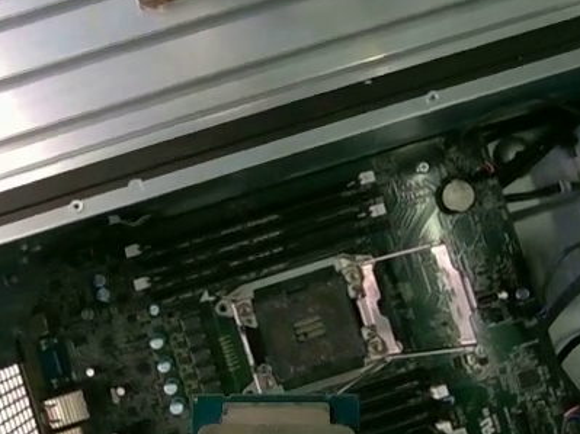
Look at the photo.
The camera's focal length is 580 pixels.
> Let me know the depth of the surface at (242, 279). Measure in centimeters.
About 35.6 centimeters.
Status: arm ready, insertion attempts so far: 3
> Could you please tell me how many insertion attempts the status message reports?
3 attempts
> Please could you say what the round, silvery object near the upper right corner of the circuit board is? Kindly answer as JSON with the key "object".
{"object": "coin cell battery"}
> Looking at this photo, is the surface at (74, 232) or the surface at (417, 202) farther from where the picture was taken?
The more distant is the surface at (417, 202).
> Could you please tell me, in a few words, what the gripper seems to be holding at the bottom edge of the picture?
A processor chip, it appears
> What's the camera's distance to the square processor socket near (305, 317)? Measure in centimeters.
It's 35.6 centimeters away.
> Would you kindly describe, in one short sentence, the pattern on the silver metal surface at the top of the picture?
It has long, parallel ridges running diagonally across it.
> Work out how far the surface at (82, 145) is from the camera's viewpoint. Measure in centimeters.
Looks like 37.7 centimeters.
